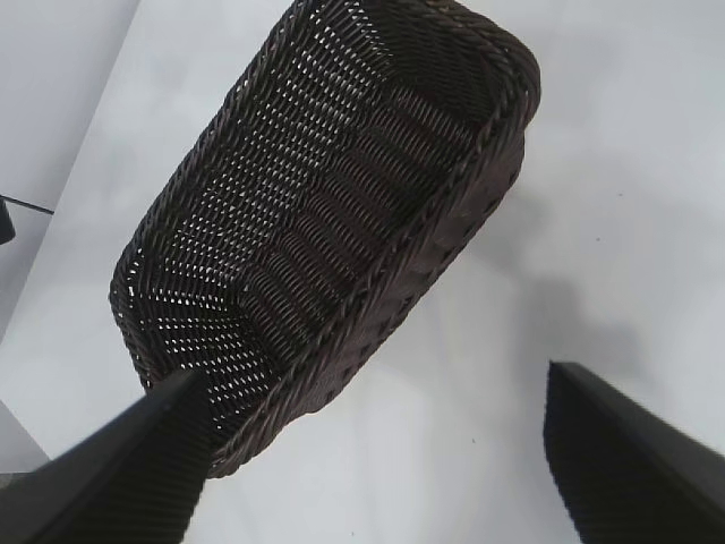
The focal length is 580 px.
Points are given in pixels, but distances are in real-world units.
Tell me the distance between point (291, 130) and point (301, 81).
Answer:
approximately 0.04 metres
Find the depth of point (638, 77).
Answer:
approximately 0.34 metres
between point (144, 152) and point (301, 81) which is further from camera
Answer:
point (144, 152)
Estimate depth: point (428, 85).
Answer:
approximately 0.38 metres
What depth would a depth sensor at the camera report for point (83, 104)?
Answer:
approximately 0.71 metres
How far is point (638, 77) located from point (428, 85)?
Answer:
approximately 0.12 metres
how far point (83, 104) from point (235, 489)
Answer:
approximately 0.53 metres
